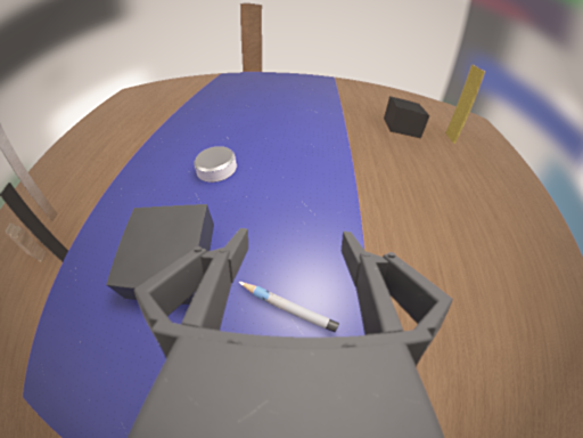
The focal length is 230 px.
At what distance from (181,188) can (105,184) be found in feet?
6.94

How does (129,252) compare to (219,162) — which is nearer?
(129,252)

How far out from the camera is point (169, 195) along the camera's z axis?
1.342 ft

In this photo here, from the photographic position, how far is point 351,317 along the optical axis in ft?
0.92

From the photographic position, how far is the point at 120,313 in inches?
10.09

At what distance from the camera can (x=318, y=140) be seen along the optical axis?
1.781 ft

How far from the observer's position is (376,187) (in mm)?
1791

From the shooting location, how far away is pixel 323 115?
64.0 centimetres

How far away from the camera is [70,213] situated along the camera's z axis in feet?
4.87

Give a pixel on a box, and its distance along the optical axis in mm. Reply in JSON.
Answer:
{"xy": [157, 243], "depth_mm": 280}

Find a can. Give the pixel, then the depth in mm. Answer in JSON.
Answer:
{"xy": [215, 164], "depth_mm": 415}

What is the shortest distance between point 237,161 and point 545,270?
2893mm

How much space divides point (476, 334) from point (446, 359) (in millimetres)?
309

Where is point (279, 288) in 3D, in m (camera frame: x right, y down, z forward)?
(-0.016, 0.095, 0.305)

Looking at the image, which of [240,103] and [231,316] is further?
[240,103]

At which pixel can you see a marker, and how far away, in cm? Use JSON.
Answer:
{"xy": [292, 308], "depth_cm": 27.4}

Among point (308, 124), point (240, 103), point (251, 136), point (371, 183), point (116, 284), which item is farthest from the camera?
point (371, 183)

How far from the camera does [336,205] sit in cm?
40.6

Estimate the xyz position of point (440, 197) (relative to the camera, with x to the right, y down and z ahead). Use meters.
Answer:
(1.341, -0.190, 1.767)

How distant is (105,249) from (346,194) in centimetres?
47.0
